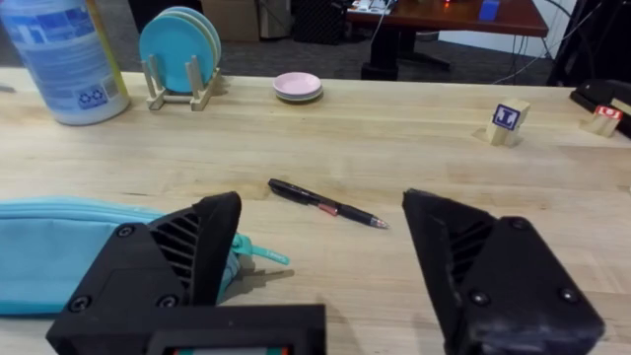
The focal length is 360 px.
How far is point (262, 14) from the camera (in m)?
3.030
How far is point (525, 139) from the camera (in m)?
0.500
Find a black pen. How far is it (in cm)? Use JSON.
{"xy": [325, 203], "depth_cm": 39.3}
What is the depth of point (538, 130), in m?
0.515
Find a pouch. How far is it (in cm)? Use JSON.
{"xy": [69, 251], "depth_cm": 26.8}
